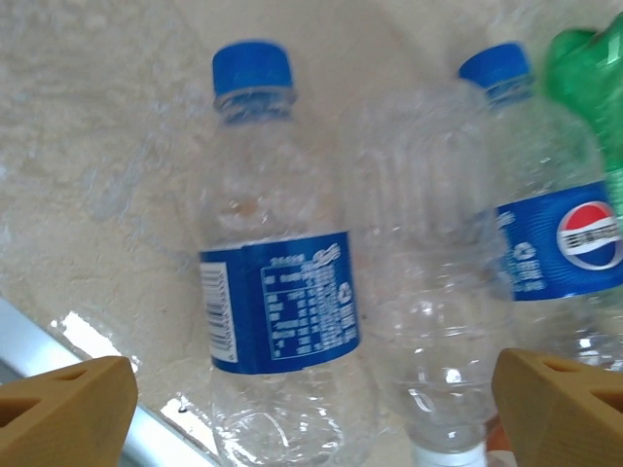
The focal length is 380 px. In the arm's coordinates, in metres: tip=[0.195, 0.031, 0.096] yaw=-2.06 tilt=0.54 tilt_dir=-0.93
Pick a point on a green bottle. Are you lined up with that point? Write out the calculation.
Green bottle: pixel (585, 57)
Going straight down, the gripper lands at: (288, 340)
Offset right in the image ≈ 0.157 m
Offset up in the image ≈ 0.126 m
Image right, in the arm's axes = (cos(yaw), sin(yaw)) = (cos(-2.06), sin(-2.06)) = (-0.470, -0.883)
Image up, in the arm's axes = (-sin(yaw), cos(yaw)) = (0.883, -0.470)
Move = offset right × image right + offset up × image up = 0.157 × (-0.470, -0.883) + 0.126 × (0.883, -0.470) = (0.037, -0.198) m
New position = tip + move = (0.195, 0.031) + (0.037, -0.198) = (0.232, -0.167) m
Length of the move = √(0.037² + (-0.198)²) = 0.201 m
Lined up (within 0.02 m)? 0.201 ≥ 0.02, so no
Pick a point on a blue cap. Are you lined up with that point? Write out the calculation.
Blue cap: pixel (500, 63)
Going straight down, the gripper lands at: (288, 340)
Offset right in the image ≈ 0.103 m
Offset up in the image ≈ 0.114 m
Image right, in the arm's axes = (cos(yaw), sin(yaw)) = (cos(-2.06), sin(-2.06)) = (-0.470, -0.883)
Image up, in the arm's axes = (-sin(yaw), cos(yaw)) = (0.883, -0.470)
Move = offset right × image right + offset up × image up = 0.103 × (-0.470, -0.883) + 0.114 × (0.883, -0.470) = (0.052, -0.145) m
New position = tip + move = (0.195, 0.031) + (0.052, -0.145) = (0.247, -0.114) m
Length of the move = √(0.052² + (-0.145)²) = 0.154 m
Lined up (within 0.02 m)? 0.154 ≥ 0.02, so no
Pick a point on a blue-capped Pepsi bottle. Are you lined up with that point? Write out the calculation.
Blue-capped Pepsi bottle: pixel (557, 219)
Going straight down, the gripper lands at: (288, 340)
Offset right in the image ≈ 0.109 m
Offset up in the image ≈ 0.041 m
Image right, in the arm's axes = (cos(yaw), sin(yaw)) = (cos(-2.06), sin(-2.06)) = (-0.470, -0.883)
Image up, in the arm's axes = (-sin(yaw), cos(yaw)) = (0.883, -0.470)
Move = offset right × image right + offset up × image up = 0.109 × (-0.470, -0.883) + 0.041 × (0.883, -0.470) = (-0.015, -0.116) m
New position = tip + move = (0.195, 0.031) + (-0.015, -0.116) = (0.180, -0.085) m
Length of the move = √((-0.015)² + (-0.116)²) = 0.117 m
Lined up (within 0.02 m)? 0.117 ≥ 0.02, so no
